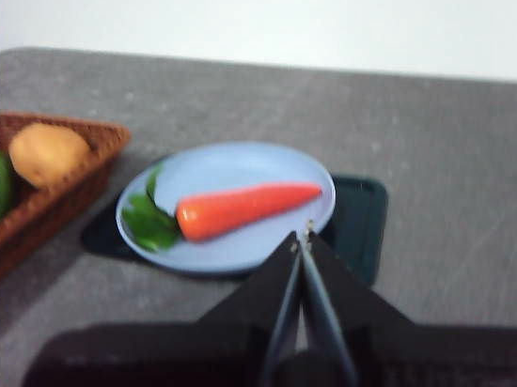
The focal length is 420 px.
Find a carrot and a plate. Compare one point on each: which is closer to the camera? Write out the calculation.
Carrot: at (205, 215), depth ≈ 35.4 cm
Plate: at (239, 163), depth ≈ 47.1 cm
Depths: 35.4 < 47.1
Closer: carrot
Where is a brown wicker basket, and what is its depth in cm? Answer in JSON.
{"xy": [42, 210], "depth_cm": 33.9}
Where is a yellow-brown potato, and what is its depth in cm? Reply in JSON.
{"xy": [44, 151], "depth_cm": 39.8}
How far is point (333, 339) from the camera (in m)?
0.08
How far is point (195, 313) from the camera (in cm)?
32.0
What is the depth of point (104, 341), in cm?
5.5
